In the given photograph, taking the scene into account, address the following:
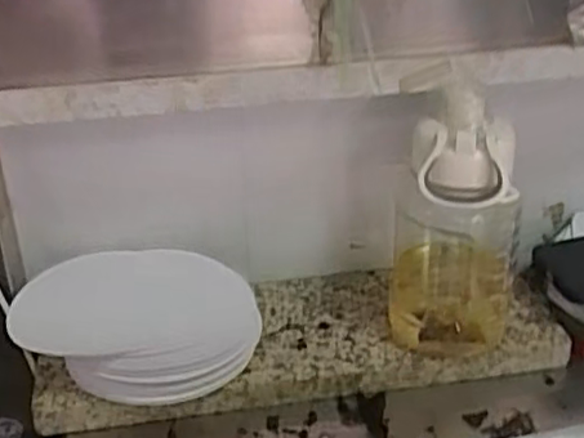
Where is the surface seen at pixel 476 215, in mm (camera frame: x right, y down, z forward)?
(125, -2, 545)

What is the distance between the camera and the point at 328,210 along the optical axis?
28.39 inches

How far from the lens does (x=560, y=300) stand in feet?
2.133

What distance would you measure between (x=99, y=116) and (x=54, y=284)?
15.4cm

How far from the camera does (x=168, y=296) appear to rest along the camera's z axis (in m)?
0.602

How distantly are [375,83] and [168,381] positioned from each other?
254mm

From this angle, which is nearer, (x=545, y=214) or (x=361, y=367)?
(x=361, y=367)

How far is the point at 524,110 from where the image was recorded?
598 mm

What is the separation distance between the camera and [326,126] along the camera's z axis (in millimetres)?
612

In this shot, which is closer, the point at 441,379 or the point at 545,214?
the point at 441,379

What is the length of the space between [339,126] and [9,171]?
0.837 feet

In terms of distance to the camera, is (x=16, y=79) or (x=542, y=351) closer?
(x=16, y=79)

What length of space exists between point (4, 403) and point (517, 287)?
17.15 inches

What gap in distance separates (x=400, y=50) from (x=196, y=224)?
0.788ft

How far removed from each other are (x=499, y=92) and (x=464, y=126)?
0.040 m

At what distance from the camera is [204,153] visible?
0.618 metres

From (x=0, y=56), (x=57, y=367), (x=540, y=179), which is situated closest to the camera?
(x=0, y=56)

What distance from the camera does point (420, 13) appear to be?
1.965 feet

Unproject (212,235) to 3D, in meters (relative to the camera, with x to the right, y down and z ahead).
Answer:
(-0.073, 0.015, 0.728)

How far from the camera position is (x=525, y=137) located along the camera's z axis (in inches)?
24.46

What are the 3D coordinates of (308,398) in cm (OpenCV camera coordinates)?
(1.2, 13.4, 59.6)

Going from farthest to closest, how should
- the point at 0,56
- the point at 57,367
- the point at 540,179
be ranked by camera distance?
the point at 540,179 → the point at 57,367 → the point at 0,56

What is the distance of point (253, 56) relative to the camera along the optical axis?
0.552 m
